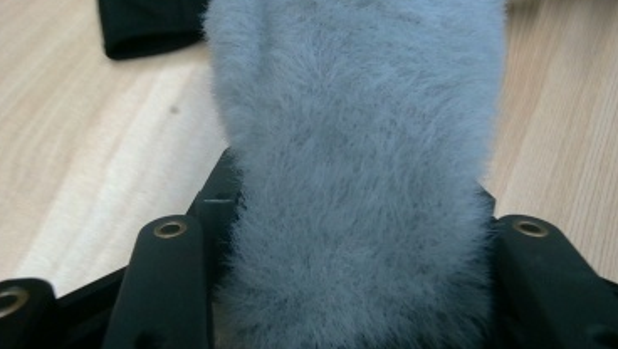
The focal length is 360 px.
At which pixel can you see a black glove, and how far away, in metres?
[151,17], 0.171 metres

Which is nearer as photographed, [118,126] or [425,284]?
[425,284]

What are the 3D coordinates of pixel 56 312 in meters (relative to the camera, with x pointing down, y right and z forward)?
(0.023, -0.042, 0.060)

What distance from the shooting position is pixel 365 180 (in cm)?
7.8

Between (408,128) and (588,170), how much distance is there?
0.156 metres

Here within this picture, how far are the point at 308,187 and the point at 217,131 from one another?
0.101 meters

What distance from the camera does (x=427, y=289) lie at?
7.3 centimetres

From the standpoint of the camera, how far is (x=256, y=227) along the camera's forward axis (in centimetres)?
7.8

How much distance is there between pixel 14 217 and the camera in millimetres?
144

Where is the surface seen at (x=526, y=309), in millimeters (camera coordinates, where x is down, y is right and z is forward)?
(23, 36, 60)

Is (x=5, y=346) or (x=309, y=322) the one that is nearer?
(x=5, y=346)

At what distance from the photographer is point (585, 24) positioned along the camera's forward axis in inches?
8.80

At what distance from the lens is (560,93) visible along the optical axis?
0.655ft

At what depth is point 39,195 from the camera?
148 mm

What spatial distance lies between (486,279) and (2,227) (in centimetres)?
17.2

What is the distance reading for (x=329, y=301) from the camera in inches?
2.85

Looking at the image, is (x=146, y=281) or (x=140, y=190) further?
(x=140, y=190)

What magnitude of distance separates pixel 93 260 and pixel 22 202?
40 mm
